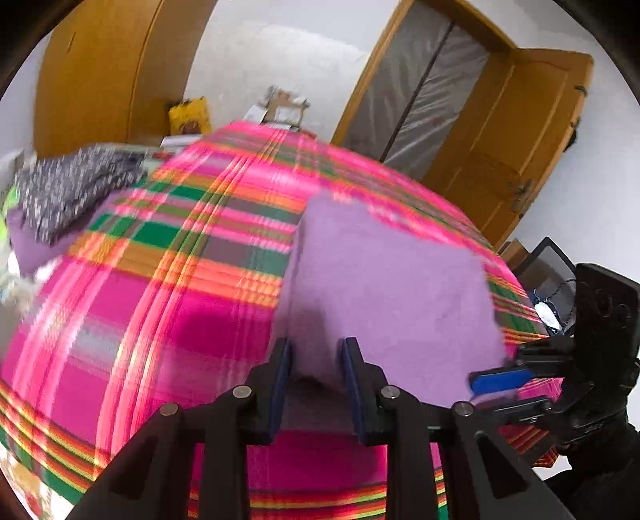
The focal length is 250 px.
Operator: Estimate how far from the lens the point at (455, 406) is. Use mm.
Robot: 65 mm.
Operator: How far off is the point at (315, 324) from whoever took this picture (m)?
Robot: 0.149 m.
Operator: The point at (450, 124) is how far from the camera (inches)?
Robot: 52.2 in.
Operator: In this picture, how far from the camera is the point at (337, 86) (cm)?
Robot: 101.5 cm.
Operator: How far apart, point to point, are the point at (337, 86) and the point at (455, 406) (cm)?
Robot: 144.6 cm.
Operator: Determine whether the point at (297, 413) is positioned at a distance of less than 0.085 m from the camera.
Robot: Nope.
